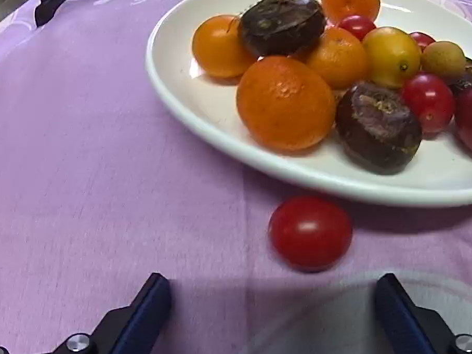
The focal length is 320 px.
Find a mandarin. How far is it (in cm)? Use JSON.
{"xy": [283, 102], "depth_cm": 12.3}
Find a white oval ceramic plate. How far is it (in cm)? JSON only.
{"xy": [442, 177], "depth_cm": 14.0}
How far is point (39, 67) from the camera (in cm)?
21.1
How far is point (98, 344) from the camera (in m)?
0.07
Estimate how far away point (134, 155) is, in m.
0.16
